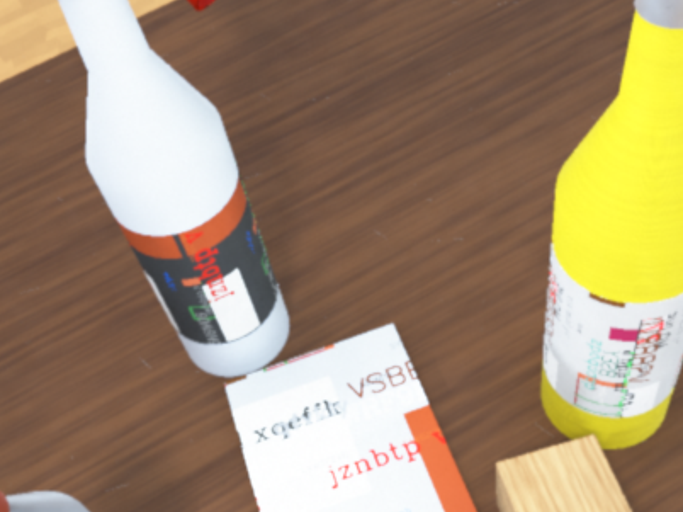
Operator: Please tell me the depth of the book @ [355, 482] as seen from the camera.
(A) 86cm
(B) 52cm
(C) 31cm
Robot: (B) 52cm
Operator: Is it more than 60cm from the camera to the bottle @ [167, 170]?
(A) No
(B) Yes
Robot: (A) No
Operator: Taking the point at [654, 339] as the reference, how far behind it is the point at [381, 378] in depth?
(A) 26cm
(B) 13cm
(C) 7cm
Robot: (B) 13cm
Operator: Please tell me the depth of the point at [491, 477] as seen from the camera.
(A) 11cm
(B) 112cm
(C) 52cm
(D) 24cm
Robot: (C) 52cm
